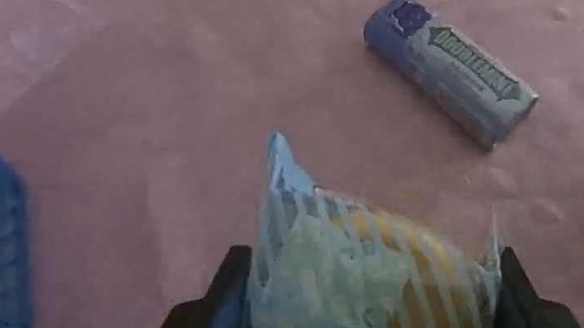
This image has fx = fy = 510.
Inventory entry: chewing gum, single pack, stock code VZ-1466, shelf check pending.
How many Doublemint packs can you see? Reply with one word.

One

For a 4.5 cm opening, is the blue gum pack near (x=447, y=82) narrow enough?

yes

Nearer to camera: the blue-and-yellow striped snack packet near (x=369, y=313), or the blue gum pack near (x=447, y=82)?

the blue-and-yellow striped snack packet

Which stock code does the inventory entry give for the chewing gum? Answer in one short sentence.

The stock code is VZ-1466.

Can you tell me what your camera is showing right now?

A striped, see-through packet with something yellow in it is between dark gripper fingers, above a pinkish surface where a Doublemint pack lies and a blue object shows at the left edge.

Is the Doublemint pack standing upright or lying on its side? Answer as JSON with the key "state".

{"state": "lying on its side"}

